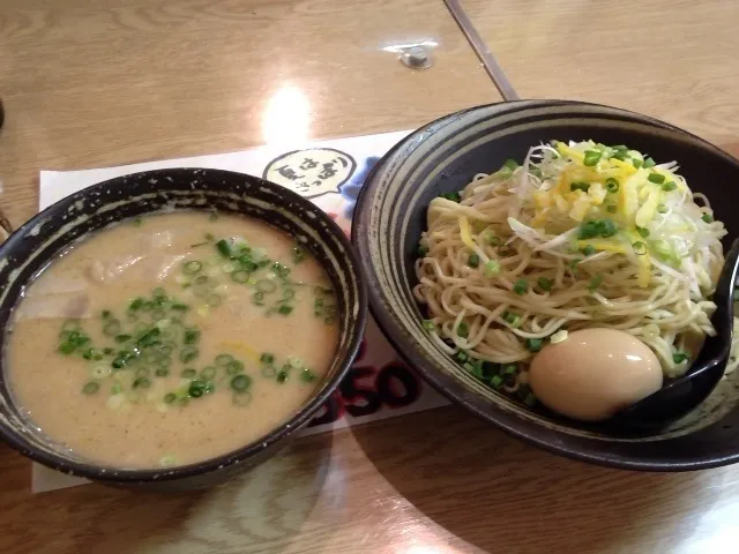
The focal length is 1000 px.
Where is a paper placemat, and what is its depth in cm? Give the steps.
Location: (336, 200)
Edge pixels: (211, 158), (409, 411)
Apparent size = sqrt((409 - 211)^2 + (411 - 158)^2) = 321 px
Physical size: about 17.4 cm
Distance from the camera = focal length * physical size / apparent size = 1000 * 17.4 / 321 = 54.2 cm
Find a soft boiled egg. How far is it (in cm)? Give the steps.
Location: (594, 374)
Edge pixels: (529, 381), (659, 366)
Apparent size = sqrt((659 - 529)^2 + (381 - 366)^2) = 131 px
Physical size: about 5.7 cm
Distance from the camera = focal length * physical size / apparent size = 1000 * 5.7 / 131 = 43.5 cm
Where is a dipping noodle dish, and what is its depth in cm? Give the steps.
Location: (172, 338)
Edge pixels: (6, 377), (334, 301)
Apparent size = sqrt((334 - 6)^2 + (377 - 301)^2) = 337 px
Physical size: about 14.3 cm
Distance from the camera = focal length * physical size / apparent size = 1000 * 14.3 / 337 = 42.4 cm
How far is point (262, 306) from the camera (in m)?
0.436
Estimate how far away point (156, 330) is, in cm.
42.3
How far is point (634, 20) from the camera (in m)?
0.720
